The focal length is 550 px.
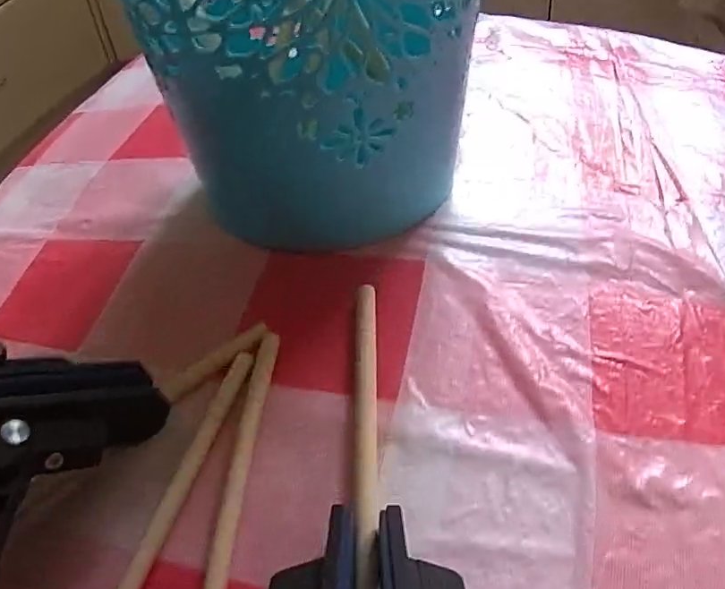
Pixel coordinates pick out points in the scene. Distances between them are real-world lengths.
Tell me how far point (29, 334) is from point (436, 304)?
151mm

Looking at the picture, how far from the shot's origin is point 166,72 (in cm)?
15.4

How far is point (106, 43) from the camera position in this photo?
130.8cm

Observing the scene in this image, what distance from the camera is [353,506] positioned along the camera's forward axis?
131mm

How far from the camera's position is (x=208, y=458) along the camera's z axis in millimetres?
143

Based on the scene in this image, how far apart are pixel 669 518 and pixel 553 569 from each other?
1.41 inches

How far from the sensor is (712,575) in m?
0.105

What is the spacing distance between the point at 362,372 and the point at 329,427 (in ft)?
0.061

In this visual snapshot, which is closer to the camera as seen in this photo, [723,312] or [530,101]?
[723,312]

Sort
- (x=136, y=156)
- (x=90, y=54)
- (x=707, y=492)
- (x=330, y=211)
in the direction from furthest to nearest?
(x=90, y=54), (x=136, y=156), (x=330, y=211), (x=707, y=492)

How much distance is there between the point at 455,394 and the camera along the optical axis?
0.152 metres

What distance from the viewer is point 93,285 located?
196 mm

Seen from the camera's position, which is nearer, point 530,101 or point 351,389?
point 351,389

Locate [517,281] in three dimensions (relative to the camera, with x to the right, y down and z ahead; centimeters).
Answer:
(5.1, -0.5, 17.9)

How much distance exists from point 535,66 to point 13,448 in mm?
307

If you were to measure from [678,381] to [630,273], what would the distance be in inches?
1.78

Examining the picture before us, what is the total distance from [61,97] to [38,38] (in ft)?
0.617

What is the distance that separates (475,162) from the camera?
22.7cm

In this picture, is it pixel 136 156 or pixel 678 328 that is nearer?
pixel 678 328

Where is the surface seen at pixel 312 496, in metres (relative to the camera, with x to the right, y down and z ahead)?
(-0.013, 0.051, 0.134)

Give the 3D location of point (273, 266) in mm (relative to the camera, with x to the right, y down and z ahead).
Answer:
(-31, -10, 193)

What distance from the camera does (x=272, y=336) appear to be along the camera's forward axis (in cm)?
17.0

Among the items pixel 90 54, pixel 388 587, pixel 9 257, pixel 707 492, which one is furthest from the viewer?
pixel 90 54
